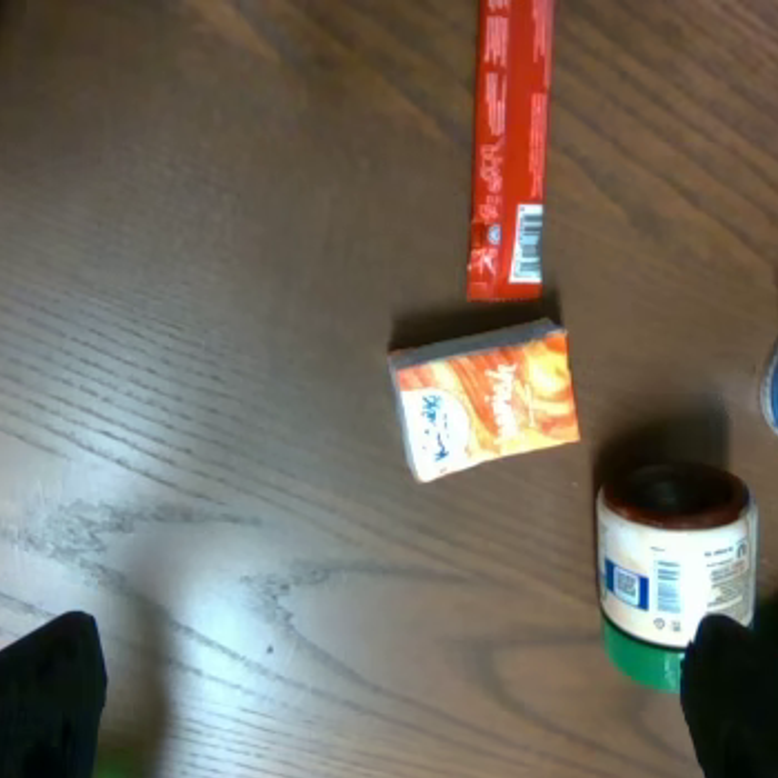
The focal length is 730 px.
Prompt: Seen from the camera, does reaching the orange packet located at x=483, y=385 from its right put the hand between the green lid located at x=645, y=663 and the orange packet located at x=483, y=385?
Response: yes

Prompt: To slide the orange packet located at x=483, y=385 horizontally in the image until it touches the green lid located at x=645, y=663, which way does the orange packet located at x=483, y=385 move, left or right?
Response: right

